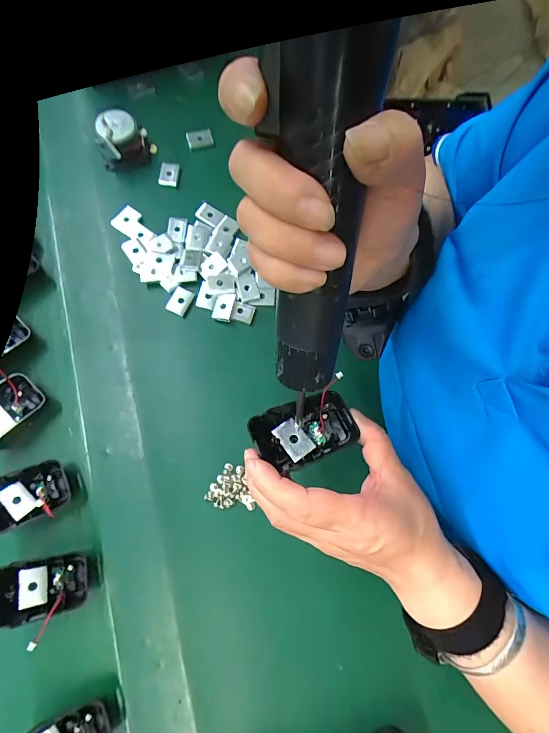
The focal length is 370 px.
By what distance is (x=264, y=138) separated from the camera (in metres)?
0.14

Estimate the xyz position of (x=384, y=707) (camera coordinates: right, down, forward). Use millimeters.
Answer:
(90, 279, 301)

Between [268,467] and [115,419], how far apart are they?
0.20 meters

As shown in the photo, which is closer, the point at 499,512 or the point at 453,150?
the point at 499,512

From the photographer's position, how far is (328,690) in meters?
0.30

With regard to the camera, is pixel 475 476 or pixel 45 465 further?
pixel 45 465

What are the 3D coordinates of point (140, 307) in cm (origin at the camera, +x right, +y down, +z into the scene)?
(-13.5, -5.9, 37.1)

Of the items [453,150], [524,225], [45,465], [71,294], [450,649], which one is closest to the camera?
[524,225]

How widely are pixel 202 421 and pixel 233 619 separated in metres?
0.17

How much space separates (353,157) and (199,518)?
0.31m

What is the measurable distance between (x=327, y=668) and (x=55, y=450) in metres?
0.30

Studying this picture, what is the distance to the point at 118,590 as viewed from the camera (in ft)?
1.04

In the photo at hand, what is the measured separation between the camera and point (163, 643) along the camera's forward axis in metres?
0.31

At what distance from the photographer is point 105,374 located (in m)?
0.36

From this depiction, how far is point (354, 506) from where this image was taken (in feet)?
0.68

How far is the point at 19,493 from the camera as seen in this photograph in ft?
1.04

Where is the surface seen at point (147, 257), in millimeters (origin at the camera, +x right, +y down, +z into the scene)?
(-128, -110, 372)

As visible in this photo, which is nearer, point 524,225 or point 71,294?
point 524,225

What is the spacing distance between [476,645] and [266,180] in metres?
0.28

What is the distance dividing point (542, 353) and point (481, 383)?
36 millimetres

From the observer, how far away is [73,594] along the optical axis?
12.08 inches

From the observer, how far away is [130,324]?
36.7 cm

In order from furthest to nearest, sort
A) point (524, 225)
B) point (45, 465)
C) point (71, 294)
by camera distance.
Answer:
point (71, 294), point (45, 465), point (524, 225)
